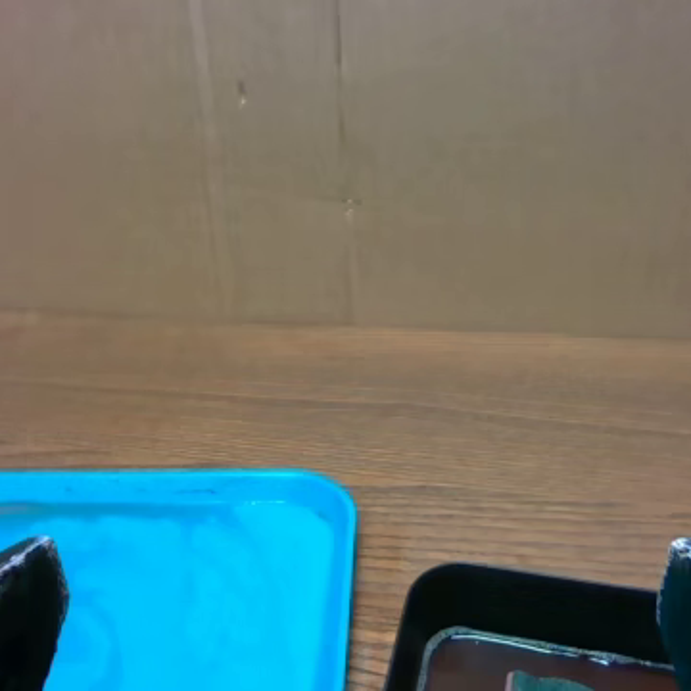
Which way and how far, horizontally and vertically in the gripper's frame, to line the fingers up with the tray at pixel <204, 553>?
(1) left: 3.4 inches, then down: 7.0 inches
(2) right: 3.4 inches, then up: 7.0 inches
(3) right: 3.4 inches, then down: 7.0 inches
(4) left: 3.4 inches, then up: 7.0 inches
1
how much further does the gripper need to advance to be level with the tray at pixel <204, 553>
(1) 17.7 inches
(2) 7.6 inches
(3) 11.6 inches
2
